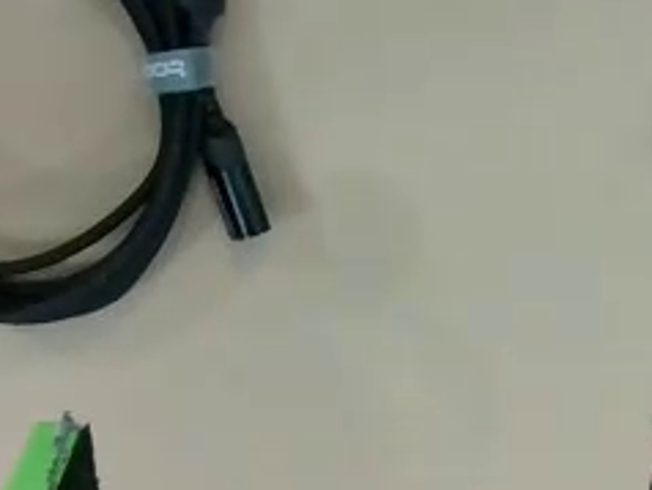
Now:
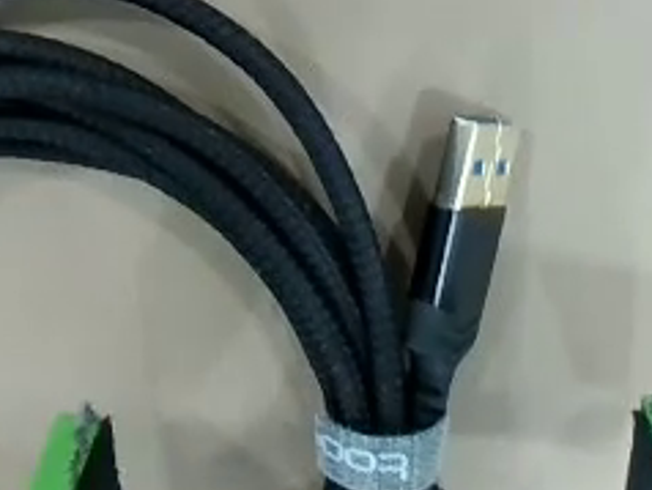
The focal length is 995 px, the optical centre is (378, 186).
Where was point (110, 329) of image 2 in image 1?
[51, 56]
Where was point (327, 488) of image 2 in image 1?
[162, 120]
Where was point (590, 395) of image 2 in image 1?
[310, 57]
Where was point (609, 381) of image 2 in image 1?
[319, 46]
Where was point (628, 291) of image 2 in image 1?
out of view
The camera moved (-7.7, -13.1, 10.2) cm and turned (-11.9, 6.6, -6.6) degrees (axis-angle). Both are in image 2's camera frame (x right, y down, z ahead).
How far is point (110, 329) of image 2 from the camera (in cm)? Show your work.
Same point in image 1: (51, 56)
Lens distortion: too large to triangulate
Depth by eye: about 15.4 cm
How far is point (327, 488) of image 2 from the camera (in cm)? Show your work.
Same point in image 1: (162, 120)
Lens distortion: too large to triangulate
Depth by eye: about 15.4 cm
